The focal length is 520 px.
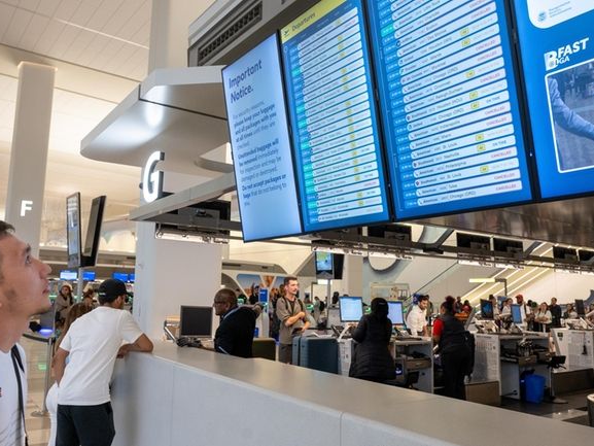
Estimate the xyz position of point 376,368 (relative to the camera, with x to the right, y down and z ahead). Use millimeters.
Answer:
(781, 1431, 5126)

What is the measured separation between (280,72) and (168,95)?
0.81 m

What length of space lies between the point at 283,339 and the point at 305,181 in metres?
6.43

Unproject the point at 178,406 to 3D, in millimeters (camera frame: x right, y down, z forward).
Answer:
(-610, 944, 2661)

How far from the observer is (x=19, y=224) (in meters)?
9.22

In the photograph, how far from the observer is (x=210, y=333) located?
5483mm

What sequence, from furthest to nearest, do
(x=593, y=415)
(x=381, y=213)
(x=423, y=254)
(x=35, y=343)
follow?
(x=35, y=343) → (x=423, y=254) → (x=593, y=415) → (x=381, y=213)

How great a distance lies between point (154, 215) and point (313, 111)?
190cm

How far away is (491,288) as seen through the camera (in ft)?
75.4

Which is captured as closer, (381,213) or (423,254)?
(381,213)

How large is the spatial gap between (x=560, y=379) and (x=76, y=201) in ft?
29.3

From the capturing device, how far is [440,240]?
5.76 metres

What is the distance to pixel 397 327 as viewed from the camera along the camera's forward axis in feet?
31.3

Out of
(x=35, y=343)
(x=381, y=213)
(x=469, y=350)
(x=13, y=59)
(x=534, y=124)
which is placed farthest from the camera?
(x=35, y=343)

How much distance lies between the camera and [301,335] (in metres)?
8.55

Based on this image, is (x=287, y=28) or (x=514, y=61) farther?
(x=287, y=28)

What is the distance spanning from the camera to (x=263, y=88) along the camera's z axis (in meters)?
2.53

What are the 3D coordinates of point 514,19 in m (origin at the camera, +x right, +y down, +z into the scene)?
(0.63, -0.59, 1.51)

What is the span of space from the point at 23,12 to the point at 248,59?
728 cm

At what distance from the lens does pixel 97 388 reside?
3.22 metres

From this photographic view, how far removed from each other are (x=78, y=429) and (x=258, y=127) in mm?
2170

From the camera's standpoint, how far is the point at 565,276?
21.7m

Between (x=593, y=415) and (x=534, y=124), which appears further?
(x=593, y=415)
